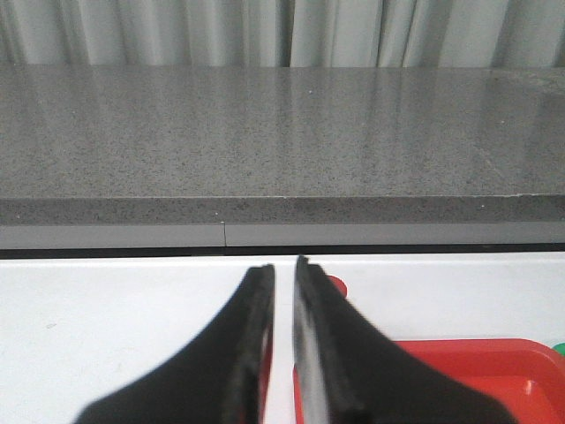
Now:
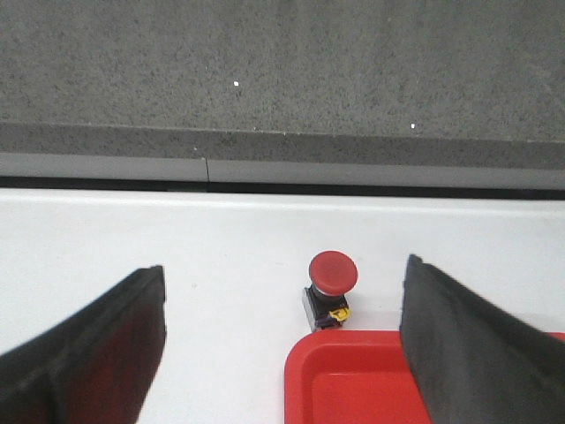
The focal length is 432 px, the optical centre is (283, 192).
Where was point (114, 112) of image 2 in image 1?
[155, 188]
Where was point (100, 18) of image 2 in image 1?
[141, 131]
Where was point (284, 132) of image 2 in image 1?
[285, 197]
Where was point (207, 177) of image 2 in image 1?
[224, 242]
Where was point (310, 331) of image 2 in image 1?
hidden
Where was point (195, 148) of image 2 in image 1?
[216, 213]
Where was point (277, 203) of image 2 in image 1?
[282, 260]
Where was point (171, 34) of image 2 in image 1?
[196, 139]
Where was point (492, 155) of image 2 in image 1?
[448, 209]
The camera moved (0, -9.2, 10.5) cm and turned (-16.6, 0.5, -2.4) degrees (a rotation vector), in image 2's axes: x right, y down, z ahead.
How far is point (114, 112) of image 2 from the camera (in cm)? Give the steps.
Same point in image 1: (155, 188)
Lens distortion: small
With the camera's turn undone = (155, 188) rotated by (16.6, -0.5, 2.4) degrees = (148, 53)
Shift in y = 53 - 112 = -59 px
Pixels from centre = 53 - 192 = -139 px
Depth = (focal length × move down - pixels from centre × move ahead) / shift = (432 × (-9.2) - (-139) × 10.5) / (-59) = (-3974.4 - (-1459.5)) / (-59) = -2514.9 / (-59) = 42.6 cm
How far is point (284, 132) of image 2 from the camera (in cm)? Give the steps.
Same point in image 1: (285, 197)
Lens distortion: small
With the camera's turn undone = (285, 197) rotated by (16.6, -0.5, 2.4) degrees = (284, 69)
Shift in y = 69 - 132 = -63 px
Pixels from centre = 69 - 192 = -123 px
Depth = (focal length × move down - pixels from centre × move ahead) / shift = (432 × (-9.2) - (-123) × 10.5) / (-63) = (-3974.4 - (-1291.5)) / (-63) = -2682.9 / (-63) = 42.6 cm
